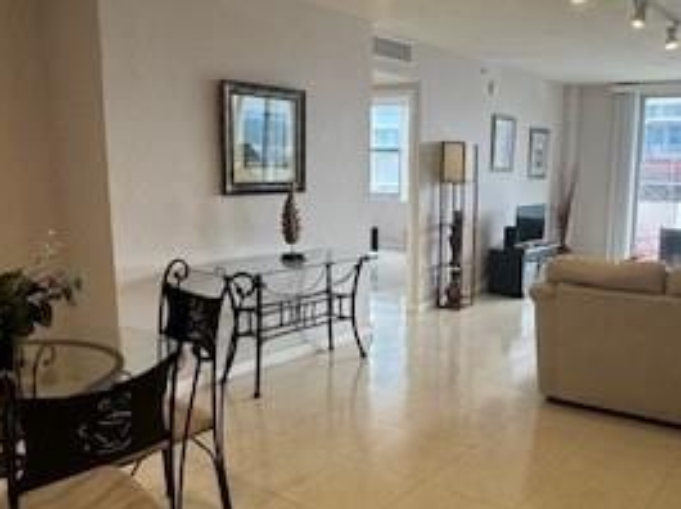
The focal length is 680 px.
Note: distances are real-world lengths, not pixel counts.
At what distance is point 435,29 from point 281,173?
182cm

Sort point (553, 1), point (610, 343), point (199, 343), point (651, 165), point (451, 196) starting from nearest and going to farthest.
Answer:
point (199, 343)
point (610, 343)
point (553, 1)
point (451, 196)
point (651, 165)

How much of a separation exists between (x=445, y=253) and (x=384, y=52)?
79.0 inches

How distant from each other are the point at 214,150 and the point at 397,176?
5.34 m

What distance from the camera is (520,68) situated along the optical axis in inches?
282

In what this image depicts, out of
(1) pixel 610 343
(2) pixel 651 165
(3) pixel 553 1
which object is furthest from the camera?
(2) pixel 651 165

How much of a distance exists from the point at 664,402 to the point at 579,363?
0.48 metres

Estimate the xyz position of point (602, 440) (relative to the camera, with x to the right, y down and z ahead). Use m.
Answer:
(1.34, 0.94, 3.22)

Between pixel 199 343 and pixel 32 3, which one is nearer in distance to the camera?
pixel 199 343

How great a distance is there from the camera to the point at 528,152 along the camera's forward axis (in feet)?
25.2

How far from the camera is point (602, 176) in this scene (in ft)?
26.7

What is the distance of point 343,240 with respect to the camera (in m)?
5.08

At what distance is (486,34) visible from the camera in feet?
17.6

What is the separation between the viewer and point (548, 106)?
7.99 meters

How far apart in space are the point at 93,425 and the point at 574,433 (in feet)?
8.19

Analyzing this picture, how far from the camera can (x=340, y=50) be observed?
4832 millimetres

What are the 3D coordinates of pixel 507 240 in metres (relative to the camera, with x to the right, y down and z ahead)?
(1.85, -0.14, 7.12)

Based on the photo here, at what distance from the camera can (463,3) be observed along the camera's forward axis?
4391 mm

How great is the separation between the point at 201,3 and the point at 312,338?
2.32 meters

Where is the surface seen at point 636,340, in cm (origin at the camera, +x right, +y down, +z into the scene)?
(156, 45, 331)

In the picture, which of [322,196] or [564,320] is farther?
[322,196]

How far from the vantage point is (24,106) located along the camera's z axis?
386 cm

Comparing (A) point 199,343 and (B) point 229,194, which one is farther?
(B) point 229,194
